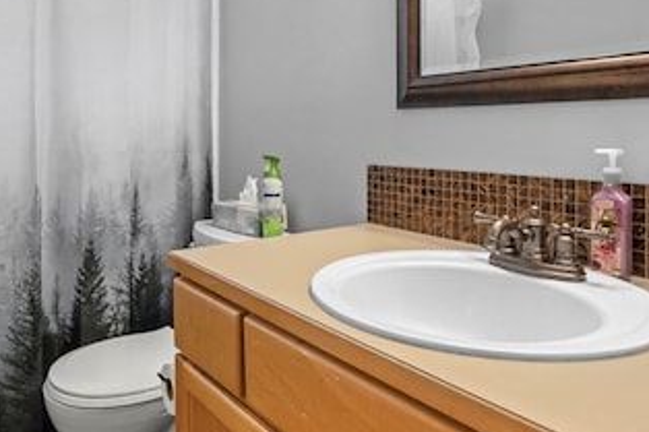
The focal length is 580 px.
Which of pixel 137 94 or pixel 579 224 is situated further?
pixel 137 94

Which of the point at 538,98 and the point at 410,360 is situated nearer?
the point at 410,360

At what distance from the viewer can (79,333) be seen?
1995 millimetres

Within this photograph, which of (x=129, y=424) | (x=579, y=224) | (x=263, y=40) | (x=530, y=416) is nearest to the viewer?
(x=530, y=416)

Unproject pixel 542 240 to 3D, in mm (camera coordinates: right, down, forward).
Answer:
(359, 36, 962)

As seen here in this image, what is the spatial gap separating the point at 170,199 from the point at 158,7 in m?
0.69

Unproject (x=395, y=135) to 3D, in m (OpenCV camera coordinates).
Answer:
(0.17, -0.20, 1.38)

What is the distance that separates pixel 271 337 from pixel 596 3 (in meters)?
0.78

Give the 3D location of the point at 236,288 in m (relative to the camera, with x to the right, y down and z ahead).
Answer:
(-0.14, 0.11, 0.93)

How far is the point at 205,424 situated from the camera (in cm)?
108

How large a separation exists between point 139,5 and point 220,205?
0.77 meters

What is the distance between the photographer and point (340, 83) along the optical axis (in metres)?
1.54

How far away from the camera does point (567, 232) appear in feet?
3.05

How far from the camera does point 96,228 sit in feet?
6.42

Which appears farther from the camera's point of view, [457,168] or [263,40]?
[263,40]

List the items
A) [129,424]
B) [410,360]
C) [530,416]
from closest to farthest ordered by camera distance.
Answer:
[530,416], [410,360], [129,424]

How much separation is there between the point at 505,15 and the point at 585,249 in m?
0.48

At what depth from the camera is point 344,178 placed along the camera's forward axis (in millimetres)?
1565

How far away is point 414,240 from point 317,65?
2.10ft

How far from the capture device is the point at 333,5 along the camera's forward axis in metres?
1.53

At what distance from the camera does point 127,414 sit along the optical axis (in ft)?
5.06

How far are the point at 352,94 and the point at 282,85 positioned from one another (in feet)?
1.15

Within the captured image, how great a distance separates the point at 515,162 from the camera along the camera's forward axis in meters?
1.11
